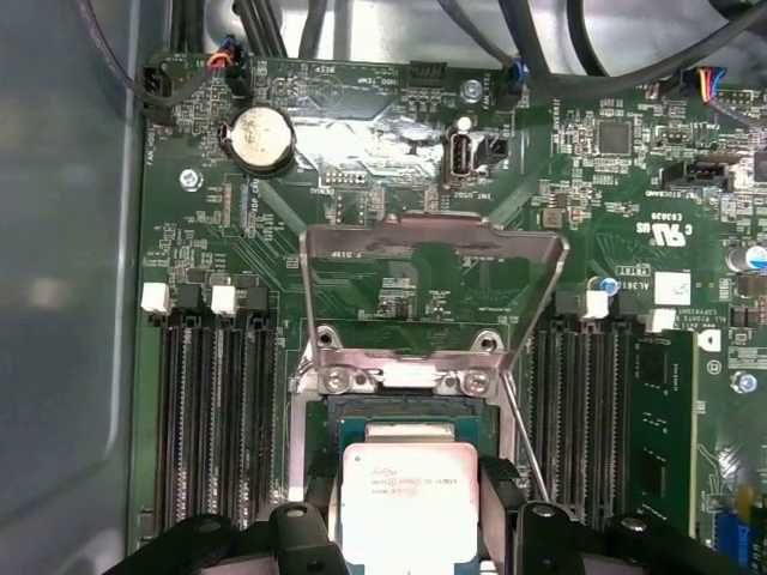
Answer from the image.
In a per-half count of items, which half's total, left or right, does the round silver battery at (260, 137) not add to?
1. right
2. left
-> 1.
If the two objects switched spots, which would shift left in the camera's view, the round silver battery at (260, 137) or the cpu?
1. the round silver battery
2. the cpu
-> 2.
